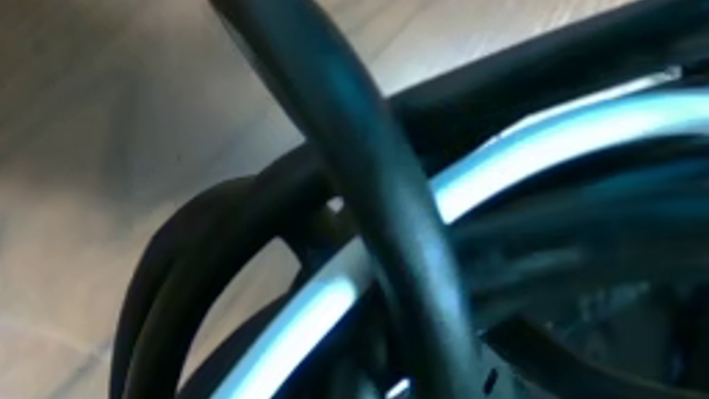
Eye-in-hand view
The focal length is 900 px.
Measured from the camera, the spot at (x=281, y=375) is 2.9 in away.
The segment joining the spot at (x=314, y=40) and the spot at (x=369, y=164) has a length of 0.5 in.
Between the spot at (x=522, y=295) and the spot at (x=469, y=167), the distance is 0.5 in.
